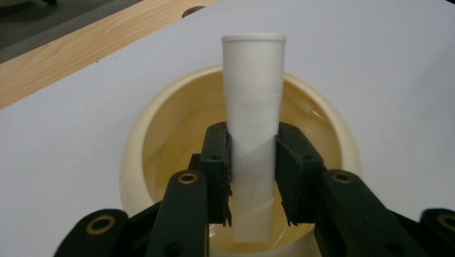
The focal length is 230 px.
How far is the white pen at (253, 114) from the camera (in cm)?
8.9
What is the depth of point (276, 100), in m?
0.09
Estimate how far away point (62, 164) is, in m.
0.19
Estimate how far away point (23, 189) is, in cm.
18.1
